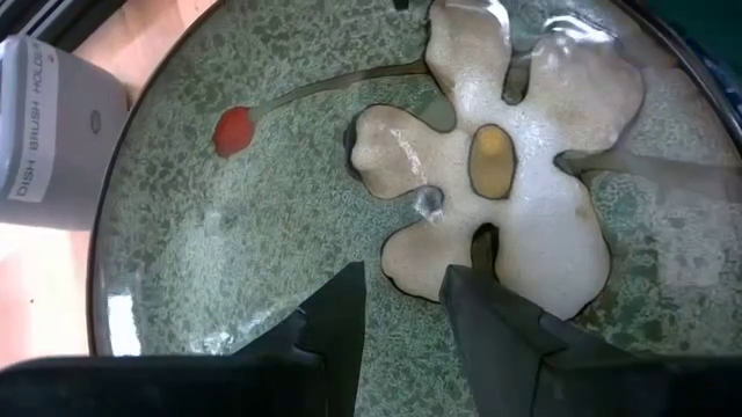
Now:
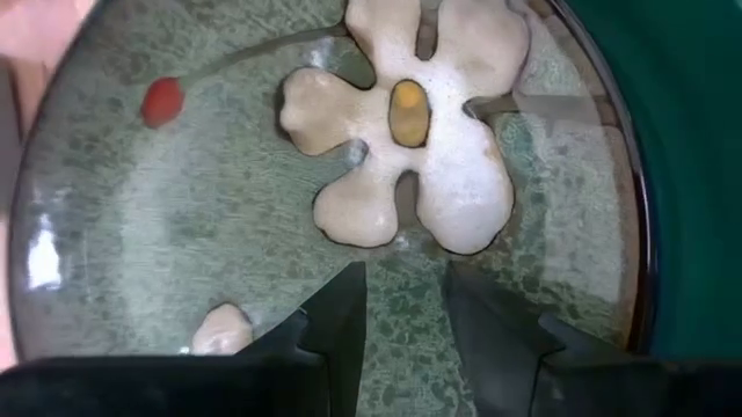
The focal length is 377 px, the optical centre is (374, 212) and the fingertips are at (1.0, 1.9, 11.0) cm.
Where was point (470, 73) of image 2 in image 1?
[565, 124]
